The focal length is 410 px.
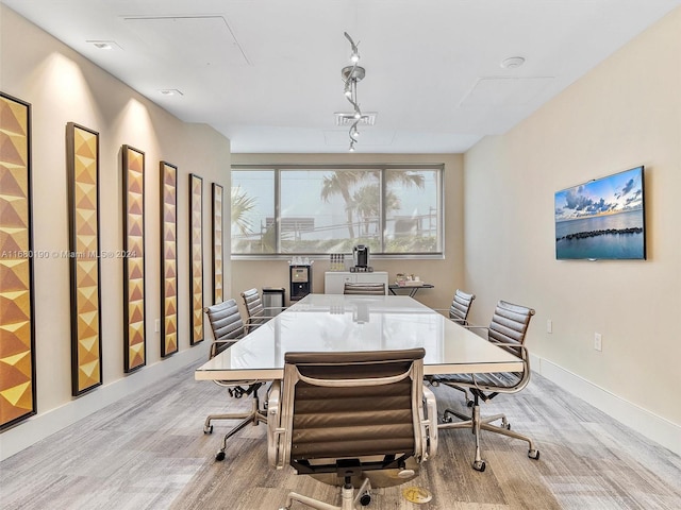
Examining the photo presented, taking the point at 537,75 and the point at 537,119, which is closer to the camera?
the point at 537,75

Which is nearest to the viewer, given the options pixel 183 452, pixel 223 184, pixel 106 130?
pixel 183 452

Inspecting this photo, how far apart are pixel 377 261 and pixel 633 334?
13.2 ft

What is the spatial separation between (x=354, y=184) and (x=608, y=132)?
3.93m

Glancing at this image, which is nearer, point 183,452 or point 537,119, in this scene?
point 183,452

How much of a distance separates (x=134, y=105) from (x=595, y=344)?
164 inches

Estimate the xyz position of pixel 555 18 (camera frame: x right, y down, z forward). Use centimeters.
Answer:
(122, -134, 234)

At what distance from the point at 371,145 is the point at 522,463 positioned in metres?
4.49

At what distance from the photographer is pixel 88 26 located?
245 cm

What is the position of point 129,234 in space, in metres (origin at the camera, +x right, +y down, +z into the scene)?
(-1.71, -0.17, 3.33)

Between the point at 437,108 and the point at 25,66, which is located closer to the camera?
the point at 25,66

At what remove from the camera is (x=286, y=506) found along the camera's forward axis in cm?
179

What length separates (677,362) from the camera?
2352mm

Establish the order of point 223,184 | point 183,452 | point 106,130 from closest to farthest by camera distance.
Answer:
point 183,452, point 106,130, point 223,184

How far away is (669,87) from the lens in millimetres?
2395

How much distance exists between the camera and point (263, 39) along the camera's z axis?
2.58 m

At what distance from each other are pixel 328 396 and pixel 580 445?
6.23 feet

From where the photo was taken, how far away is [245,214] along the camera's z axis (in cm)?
650

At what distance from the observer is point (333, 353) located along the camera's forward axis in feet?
4.26

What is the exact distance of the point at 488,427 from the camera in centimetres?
237

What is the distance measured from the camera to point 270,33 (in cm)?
250

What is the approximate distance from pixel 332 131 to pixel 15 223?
344cm

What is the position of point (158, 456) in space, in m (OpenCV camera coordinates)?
(-1.03, 1.13, 2.31)
